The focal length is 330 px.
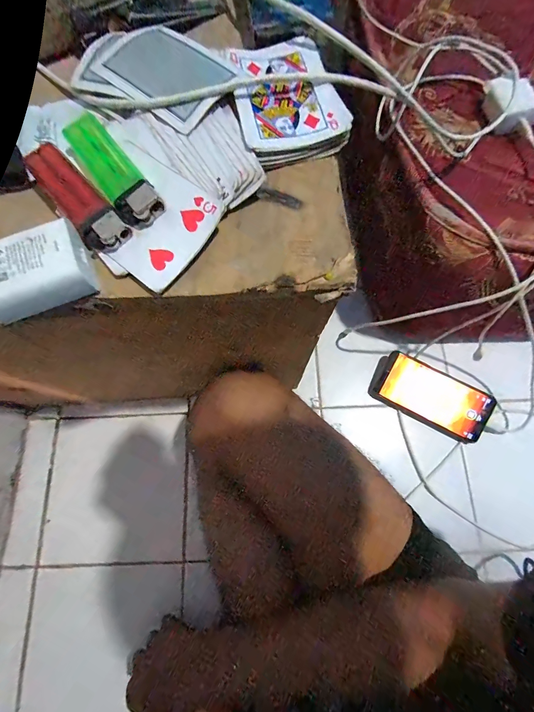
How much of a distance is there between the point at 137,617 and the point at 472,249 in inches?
22.88

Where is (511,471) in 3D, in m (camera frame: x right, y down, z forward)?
(0.357, 0.169, 0.476)

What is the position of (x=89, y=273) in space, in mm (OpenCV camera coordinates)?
(-95, -44, 174)

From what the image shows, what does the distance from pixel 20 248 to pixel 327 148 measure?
0.183 metres

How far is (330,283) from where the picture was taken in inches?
7.23

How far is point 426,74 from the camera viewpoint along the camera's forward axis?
1.369 ft

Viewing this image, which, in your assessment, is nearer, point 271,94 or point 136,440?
point 271,94

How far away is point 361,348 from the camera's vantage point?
525 millimetres

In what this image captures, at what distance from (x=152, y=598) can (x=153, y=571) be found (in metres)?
0.030

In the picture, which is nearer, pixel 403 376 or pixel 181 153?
pixel 181 153

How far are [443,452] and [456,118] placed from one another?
1.443 feet

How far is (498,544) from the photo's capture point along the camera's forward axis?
44.3cm

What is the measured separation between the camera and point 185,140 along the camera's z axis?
0.651ft

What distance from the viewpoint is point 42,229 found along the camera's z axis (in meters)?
0.169

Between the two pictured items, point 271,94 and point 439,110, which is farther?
point 439,110

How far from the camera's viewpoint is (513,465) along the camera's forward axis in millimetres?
479

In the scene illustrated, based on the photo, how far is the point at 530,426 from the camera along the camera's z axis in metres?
0.492

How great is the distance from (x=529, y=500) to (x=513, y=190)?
0.414m

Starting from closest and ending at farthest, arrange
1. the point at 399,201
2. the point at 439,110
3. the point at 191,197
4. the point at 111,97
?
the point at 191,197
the point at 111,97
the point at 399,201
the point at 439,110

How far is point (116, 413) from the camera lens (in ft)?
1.657

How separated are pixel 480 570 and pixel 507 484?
124 mm

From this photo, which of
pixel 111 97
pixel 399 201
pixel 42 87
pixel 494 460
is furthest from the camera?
pixel 494 460

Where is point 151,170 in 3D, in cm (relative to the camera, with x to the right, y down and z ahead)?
(-6.8, -11.0, 19.3)
